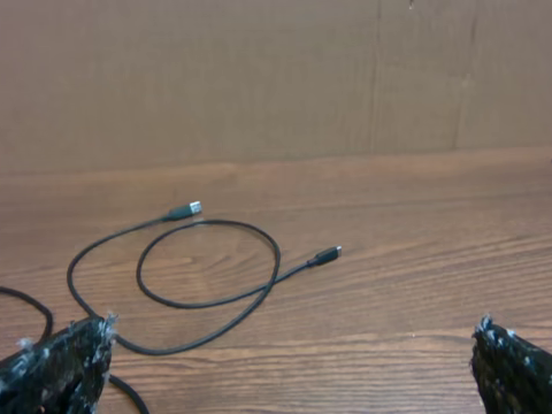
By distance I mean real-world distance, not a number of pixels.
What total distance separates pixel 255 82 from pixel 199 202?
21.4cm

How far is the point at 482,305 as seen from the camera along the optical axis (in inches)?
12.47

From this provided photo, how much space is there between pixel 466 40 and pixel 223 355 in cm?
54.9

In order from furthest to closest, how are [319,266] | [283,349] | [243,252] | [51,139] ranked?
[51,139]
[243,252]
[319,266]
[283,349]

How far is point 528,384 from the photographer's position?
0.07 metres

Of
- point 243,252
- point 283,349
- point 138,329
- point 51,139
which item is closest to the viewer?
point 283,349

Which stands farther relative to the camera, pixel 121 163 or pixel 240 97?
pixel 121 163

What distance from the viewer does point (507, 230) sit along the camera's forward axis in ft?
1.35

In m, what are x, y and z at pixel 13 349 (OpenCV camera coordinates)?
(-0.217, 0.117, 0.318)

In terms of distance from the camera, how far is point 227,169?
0.60 metres

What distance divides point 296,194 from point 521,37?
0.42 m

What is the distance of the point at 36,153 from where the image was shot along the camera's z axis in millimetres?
623

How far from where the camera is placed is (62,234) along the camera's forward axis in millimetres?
470

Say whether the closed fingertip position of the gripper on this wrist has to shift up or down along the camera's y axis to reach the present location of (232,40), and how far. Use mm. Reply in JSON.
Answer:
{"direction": "up", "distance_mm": 274}

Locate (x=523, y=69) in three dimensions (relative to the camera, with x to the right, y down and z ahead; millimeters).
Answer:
(389, -216, 561)

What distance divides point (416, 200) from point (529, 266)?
0.16 metres

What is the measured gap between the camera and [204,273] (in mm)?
385

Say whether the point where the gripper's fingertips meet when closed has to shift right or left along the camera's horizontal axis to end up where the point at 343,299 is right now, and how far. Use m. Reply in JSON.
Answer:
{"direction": "right", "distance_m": 0.057}

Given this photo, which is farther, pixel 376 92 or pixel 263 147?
pixel 263 147

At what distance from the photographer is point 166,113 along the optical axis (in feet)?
1.94

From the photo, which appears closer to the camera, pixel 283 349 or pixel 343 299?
pixel 283 349

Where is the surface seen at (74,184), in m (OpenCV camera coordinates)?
(-0.311, -0.035, 0.593)

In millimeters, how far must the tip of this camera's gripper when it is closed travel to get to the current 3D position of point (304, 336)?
222

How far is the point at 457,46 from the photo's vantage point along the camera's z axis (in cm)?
54.5

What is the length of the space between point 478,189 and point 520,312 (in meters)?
0.23

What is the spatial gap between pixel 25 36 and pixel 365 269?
1.838 ft

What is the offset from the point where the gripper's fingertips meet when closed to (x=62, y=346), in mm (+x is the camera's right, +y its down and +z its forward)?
(-48, -5, -16)
